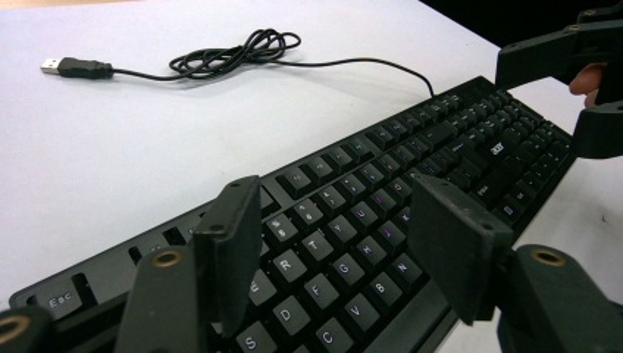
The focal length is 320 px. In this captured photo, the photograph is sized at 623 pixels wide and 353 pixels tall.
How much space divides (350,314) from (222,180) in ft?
0.376

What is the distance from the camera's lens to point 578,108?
40.9 centimetres

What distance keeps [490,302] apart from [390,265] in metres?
0.101

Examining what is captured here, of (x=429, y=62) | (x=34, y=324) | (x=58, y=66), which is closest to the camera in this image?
(x=34, y=324)

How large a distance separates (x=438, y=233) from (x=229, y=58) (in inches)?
10.16

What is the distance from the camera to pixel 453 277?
0.264 ft

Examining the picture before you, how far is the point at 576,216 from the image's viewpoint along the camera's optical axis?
26.6cm

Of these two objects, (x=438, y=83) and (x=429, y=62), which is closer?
(x=438, y=83)

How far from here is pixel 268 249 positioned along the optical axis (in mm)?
158

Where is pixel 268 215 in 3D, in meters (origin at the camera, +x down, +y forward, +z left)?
(0.021, 0.176, 0.024)

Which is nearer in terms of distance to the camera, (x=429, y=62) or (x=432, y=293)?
(x=432, y=293)

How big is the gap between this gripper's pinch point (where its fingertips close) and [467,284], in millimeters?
51

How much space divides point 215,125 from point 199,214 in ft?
0.314

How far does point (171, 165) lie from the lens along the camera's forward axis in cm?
20.6

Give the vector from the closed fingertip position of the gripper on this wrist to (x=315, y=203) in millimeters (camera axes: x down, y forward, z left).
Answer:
(9, 75, 7)

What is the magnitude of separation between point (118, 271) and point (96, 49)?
8.68 inches

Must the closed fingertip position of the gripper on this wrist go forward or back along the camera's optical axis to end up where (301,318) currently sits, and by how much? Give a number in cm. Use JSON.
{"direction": "forward", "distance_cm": 2.8}

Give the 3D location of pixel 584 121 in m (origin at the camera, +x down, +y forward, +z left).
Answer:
(-0.023, 0.133, -0.115)

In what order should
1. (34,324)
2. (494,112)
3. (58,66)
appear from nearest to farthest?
(34,324)
(58,66)
(494,112)

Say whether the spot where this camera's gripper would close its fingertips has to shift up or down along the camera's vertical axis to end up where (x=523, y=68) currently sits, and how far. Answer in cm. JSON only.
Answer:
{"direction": "up", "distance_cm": 7.2}

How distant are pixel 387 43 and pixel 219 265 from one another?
1.330 ft

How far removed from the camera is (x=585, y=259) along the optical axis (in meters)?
0.236

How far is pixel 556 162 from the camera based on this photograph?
11.02 inches

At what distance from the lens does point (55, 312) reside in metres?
0.122

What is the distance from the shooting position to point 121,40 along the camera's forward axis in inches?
11.18

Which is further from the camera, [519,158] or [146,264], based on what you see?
[519,158]

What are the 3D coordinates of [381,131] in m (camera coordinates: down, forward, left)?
(-0.034, 0.243, -0.053)
